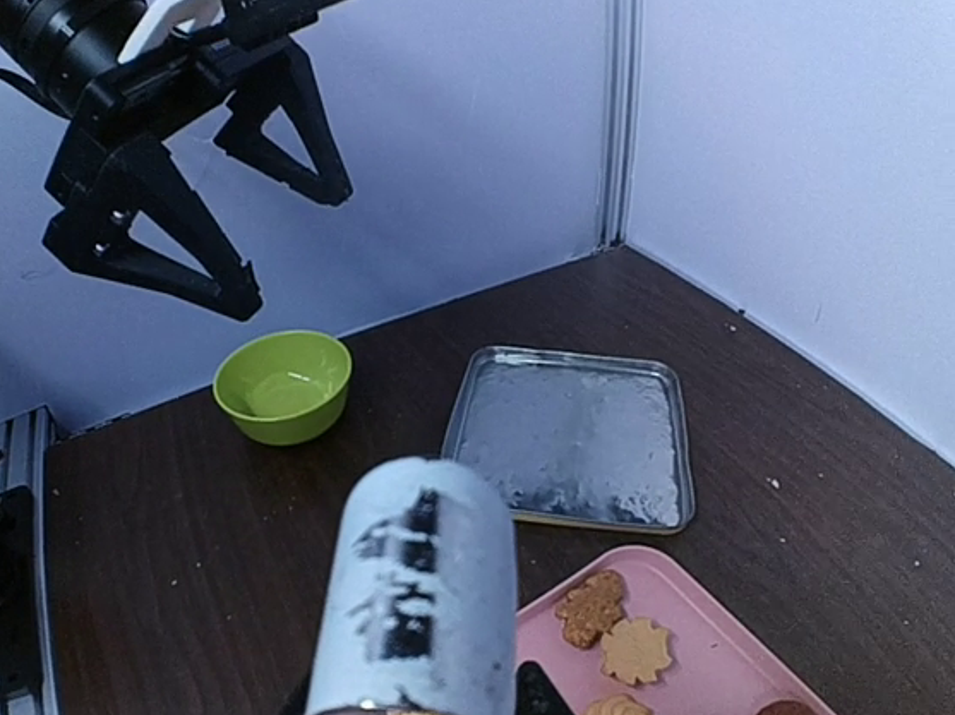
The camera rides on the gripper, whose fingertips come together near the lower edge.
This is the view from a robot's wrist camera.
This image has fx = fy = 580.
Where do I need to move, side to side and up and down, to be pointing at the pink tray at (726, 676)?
Right by 7.1 in, down by 7.3 in.
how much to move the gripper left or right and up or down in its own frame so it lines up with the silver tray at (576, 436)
Right by 4.8 in, down by 5.3 in.
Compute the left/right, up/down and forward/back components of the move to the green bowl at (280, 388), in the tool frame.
Left by 4.8 in, down by 4.8 in, forward by 15.3 in.
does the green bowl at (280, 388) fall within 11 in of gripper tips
No.
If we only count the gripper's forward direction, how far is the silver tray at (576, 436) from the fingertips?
12.8 in.
